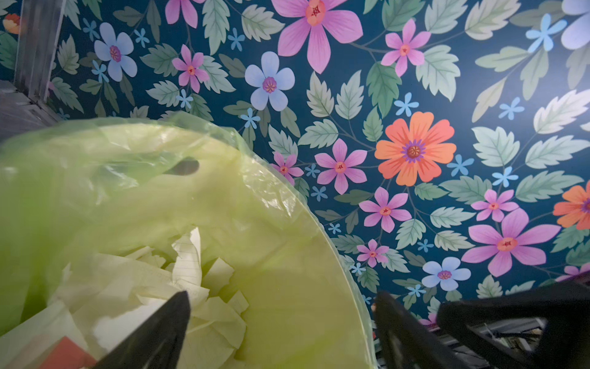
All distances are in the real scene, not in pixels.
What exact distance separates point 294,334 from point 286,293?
3.7 cm

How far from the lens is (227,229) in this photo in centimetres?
25.1

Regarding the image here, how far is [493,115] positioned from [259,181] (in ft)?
1.18

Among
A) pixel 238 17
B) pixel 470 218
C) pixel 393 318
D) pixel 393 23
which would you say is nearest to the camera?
pixel 393 318

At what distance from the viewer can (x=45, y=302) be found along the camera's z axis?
0.15m

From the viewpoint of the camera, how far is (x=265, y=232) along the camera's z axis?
0.24m

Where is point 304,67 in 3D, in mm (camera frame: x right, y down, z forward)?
(30, -178, 331)

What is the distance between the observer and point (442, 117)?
12.58 inches

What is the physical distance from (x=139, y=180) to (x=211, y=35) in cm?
28.5

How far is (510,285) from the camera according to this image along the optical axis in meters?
0.41

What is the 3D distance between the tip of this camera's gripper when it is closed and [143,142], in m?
0.14

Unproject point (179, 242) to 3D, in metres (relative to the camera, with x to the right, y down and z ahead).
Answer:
(-0.119, 0.059, 0.234)

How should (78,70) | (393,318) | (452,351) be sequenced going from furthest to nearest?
1. (78,70)
2. (393,318)
3. (452,351)

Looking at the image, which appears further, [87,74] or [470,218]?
[87,74]

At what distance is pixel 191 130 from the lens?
0.558 ft

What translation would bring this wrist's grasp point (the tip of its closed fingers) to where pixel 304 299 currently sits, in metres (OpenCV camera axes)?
(0.021, 0.063, 0.125)

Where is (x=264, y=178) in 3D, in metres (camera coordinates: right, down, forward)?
(-0.022, -0.007, 0.217)

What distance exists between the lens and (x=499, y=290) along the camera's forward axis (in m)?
0.42

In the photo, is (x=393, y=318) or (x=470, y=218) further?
(x=470, y=218)

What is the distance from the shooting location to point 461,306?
0.12 metres

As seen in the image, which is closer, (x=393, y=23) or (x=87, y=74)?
(x=393, y=23)

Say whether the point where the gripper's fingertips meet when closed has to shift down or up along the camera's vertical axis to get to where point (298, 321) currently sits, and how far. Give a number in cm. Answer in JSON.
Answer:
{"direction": "down", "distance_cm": 8.3}

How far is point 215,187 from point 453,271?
1.640 feet

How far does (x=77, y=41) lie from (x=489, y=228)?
2.715 feet

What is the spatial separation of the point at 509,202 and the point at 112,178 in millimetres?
545

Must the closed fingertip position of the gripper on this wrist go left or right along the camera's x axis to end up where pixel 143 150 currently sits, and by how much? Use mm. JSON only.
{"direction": "left", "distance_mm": 103}

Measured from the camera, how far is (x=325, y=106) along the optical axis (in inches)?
13.75
